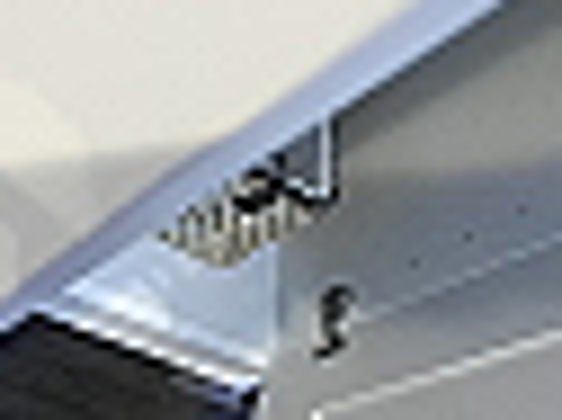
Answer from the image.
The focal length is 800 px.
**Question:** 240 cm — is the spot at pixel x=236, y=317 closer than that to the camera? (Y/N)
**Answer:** Y.

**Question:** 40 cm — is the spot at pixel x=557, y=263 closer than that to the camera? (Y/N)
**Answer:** N.

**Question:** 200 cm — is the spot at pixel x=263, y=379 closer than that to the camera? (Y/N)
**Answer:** Y.

